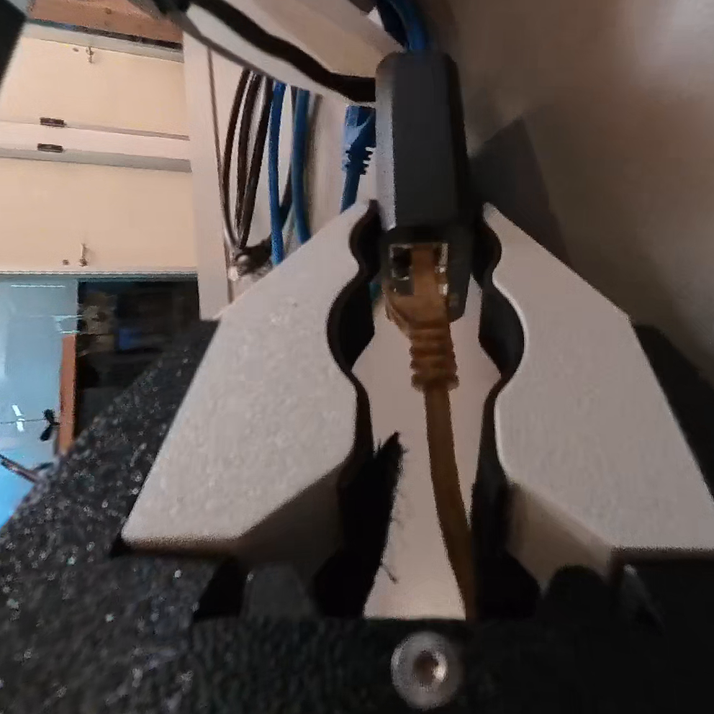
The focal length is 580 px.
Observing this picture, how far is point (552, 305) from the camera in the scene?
0.093 m

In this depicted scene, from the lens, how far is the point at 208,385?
0.281 feet

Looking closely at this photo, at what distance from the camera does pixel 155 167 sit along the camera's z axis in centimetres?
451.3

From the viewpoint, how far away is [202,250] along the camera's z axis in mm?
646

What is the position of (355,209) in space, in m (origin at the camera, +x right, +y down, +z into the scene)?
(0.000, -0.033, 0.121)

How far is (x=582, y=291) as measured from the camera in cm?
9.5

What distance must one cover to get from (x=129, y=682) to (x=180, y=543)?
0.048 ft

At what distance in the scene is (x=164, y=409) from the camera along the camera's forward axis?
8.3cm

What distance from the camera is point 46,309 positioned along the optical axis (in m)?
3.963

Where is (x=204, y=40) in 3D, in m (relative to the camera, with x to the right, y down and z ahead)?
(-0.063, -0.134, 0.230)

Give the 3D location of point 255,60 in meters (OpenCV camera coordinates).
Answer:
(-0.038, -0.115, 0.211)

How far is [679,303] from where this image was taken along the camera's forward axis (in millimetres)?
104

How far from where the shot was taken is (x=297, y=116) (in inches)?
11.62
